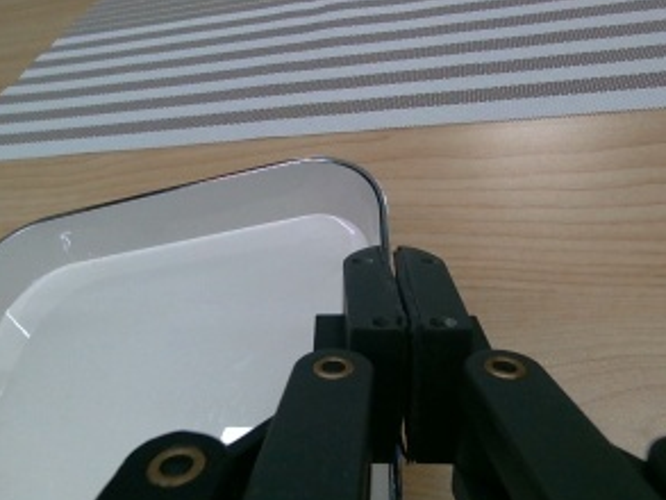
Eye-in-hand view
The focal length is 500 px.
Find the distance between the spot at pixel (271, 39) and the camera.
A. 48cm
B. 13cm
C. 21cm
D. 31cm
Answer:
D
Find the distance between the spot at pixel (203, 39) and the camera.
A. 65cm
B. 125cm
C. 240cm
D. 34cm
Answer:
D
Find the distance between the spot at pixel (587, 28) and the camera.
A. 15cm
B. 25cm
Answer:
B
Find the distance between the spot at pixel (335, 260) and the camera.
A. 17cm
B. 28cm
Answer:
A
